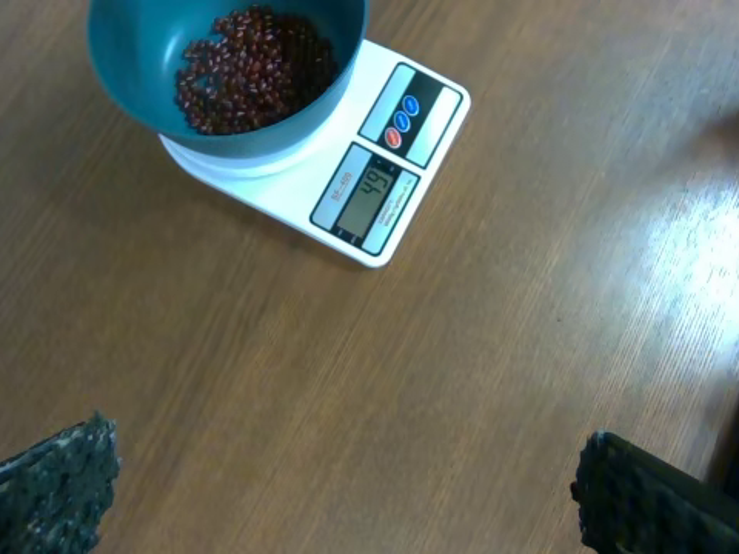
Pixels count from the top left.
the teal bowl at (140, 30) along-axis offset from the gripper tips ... 0.300 metres
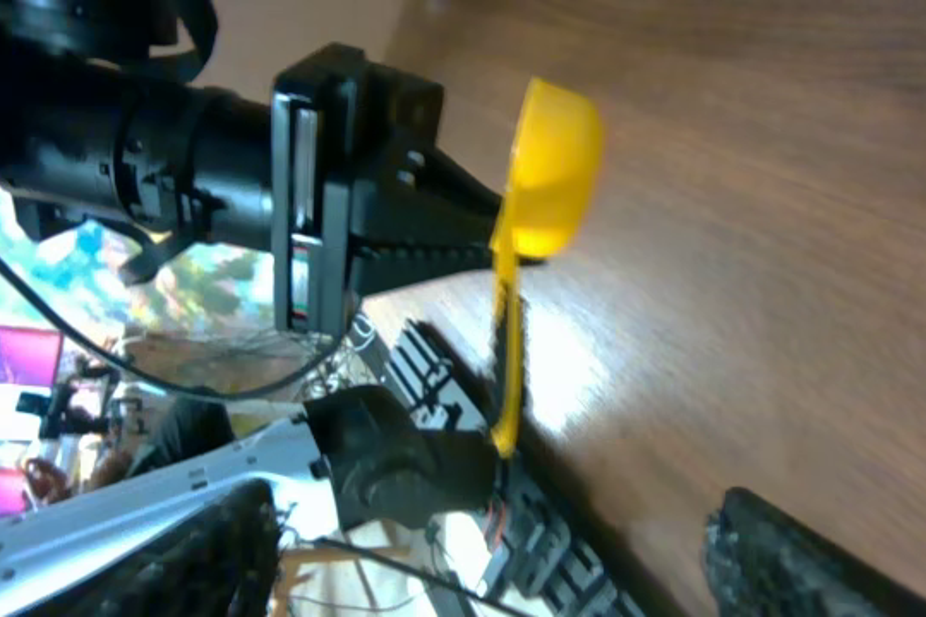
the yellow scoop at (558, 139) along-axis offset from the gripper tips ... 0.125 metres
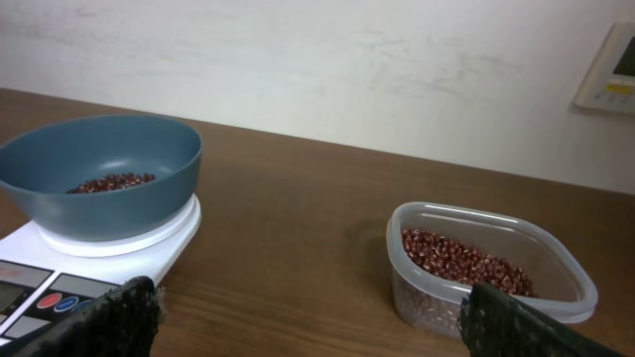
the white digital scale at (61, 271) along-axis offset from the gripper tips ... 0.140 metres
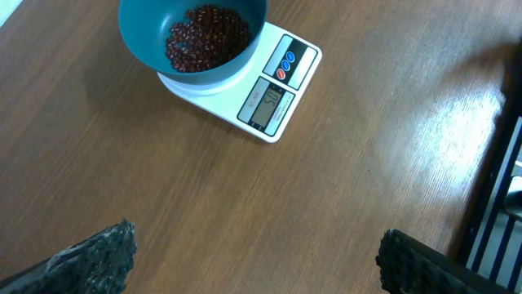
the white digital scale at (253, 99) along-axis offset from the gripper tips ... 0.276 metres
